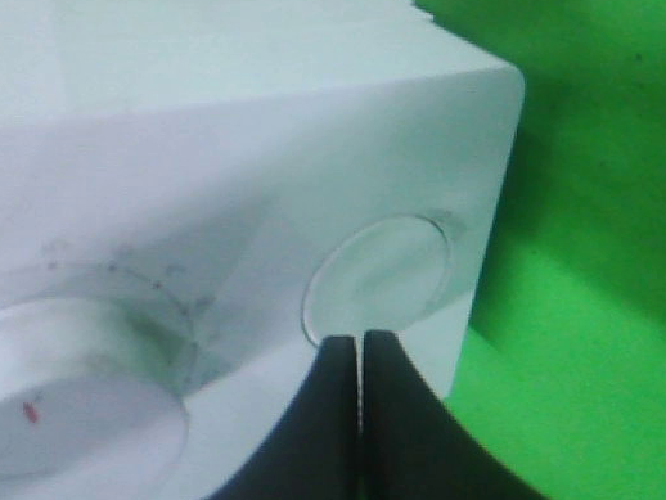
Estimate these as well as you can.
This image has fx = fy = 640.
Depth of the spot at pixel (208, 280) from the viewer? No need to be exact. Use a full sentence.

Along the camera's viewing axis, the spot at pixel (208, 280) is 11 centimetres out.

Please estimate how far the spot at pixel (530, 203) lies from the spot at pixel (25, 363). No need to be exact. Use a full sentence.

The estimated distance from the spot at pixel (25, 363) to the spot at pixel (530, 203) is 11 centimetres.

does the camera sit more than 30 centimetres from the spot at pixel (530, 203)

No

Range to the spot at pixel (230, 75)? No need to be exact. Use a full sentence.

Measured from the camera, the spot at pixel (230, 75) is 10 centimetres away.

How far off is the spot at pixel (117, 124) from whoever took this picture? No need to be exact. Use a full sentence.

From the lens, the spot at pixel (117, 124) is about 9 centimetres away.

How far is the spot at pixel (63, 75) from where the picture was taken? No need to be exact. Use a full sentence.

By my estimate, the spot at pixel (63, 75) is 9 centimetres from the camera.

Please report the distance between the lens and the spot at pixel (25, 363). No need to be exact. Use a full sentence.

The spot at pixel (25, 363) has a depth from the camera of 9 centimetres.

